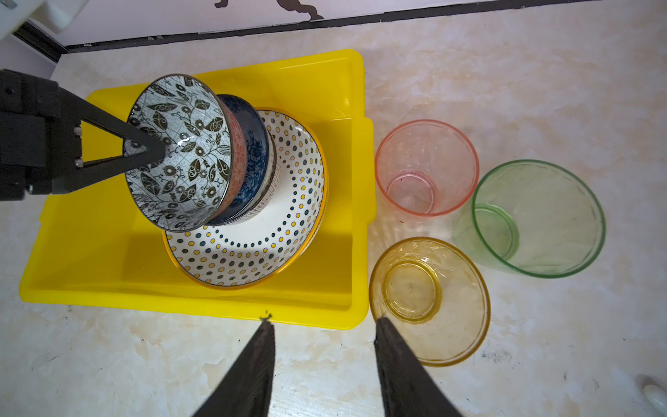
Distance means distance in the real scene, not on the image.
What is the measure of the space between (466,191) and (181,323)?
356mm

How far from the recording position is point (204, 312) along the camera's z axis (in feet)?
0.650

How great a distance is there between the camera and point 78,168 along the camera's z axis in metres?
0.172

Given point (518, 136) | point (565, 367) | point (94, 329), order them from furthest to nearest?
point (94, 329), point (518, 136), point (565, 367)

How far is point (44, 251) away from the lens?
0.259 metres

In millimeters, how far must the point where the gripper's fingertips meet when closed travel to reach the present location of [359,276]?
91

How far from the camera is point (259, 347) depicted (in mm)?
77

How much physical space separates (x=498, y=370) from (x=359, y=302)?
0.169 meters

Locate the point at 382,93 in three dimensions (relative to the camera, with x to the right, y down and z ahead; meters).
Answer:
(0.084, -0.138, 0.332)

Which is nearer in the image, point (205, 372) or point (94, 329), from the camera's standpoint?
point (205, 372)

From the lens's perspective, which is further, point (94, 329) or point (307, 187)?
point (94, 329)

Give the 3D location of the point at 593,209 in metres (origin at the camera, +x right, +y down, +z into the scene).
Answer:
(0.194, 0.008, 0.168)

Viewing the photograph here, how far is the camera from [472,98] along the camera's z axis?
0.302 meters

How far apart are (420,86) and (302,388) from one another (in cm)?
37.8

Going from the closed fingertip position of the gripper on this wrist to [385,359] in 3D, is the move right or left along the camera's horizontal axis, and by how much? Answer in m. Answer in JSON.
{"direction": "right", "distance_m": 0.022}

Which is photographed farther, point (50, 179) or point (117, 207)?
point (117, 207)

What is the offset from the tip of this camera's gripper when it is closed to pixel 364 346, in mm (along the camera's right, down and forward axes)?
(45, 100, 159)

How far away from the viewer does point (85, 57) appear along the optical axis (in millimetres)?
510

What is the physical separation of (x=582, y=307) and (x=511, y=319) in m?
0.062

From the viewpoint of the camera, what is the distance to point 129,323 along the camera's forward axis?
12.53 inches

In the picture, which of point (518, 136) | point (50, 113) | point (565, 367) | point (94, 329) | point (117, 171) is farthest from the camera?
point (94, 329)

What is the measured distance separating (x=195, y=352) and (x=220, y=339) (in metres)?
0.036

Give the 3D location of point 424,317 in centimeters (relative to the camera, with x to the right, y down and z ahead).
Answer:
(10.6, 11.7, 24.6)

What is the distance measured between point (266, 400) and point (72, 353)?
1.401 feet

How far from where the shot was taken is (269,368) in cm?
8.6

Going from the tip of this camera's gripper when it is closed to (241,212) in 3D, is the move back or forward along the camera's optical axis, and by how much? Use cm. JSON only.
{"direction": "forward", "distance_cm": 11.5}

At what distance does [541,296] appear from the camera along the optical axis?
23.2 centimetres
